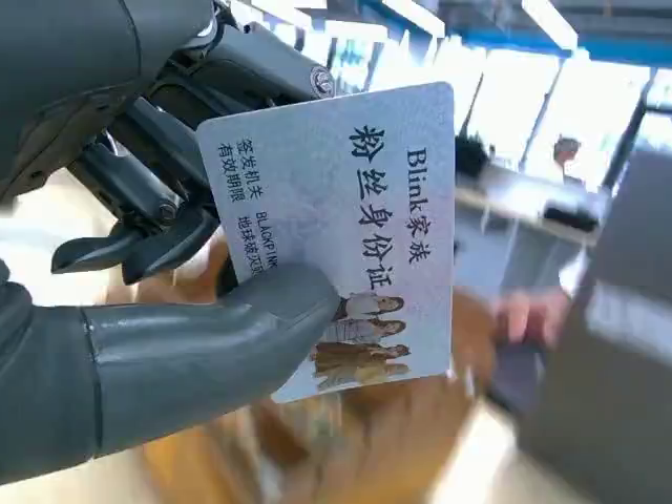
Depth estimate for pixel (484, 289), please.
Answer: 252.5cm.
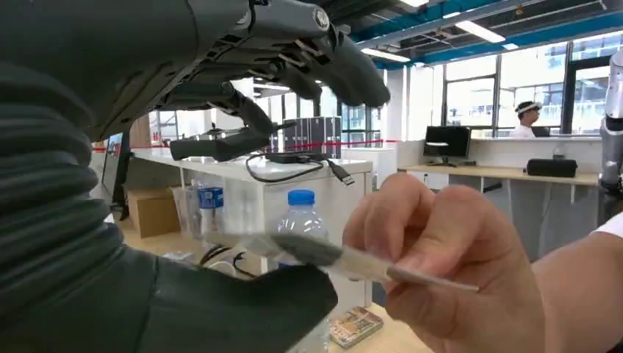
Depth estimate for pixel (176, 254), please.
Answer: 81.8cm.
